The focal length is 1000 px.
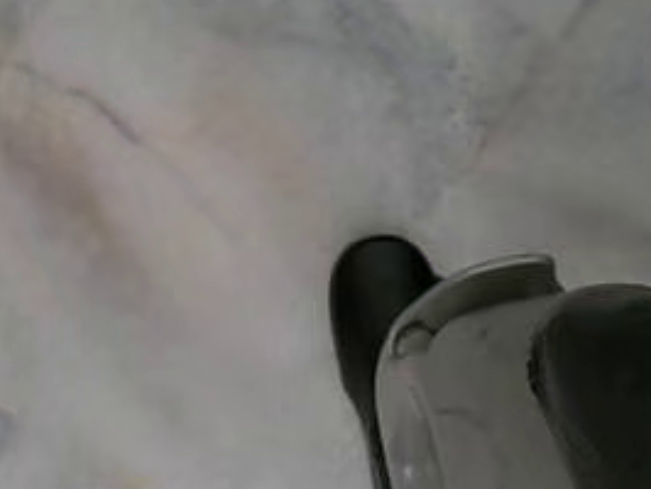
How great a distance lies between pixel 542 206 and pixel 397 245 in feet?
0.310

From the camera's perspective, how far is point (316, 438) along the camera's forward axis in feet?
2.076

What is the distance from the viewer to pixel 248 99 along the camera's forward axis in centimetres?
61.9

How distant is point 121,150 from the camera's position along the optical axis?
616 mm

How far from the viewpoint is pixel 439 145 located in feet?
2.062

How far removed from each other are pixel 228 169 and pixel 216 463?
0.190m

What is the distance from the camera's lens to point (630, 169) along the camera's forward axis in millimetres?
638

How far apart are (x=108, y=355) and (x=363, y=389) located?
0.164m

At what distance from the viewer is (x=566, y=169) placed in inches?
25.00

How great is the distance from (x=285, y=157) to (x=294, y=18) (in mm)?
86

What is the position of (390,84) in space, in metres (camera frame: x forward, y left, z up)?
(0.624, -0.038, 0.099)

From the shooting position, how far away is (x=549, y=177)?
634 millimetres

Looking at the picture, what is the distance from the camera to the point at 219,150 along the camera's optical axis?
61.9 cm

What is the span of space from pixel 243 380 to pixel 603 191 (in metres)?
0.252

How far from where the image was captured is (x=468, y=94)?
0.628m

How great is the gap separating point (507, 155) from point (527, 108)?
0.031 metres

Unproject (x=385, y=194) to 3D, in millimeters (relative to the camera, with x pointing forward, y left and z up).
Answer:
(628, -35, 31)

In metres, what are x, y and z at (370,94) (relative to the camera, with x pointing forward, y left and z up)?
(0.624, -0.026, 0.093)
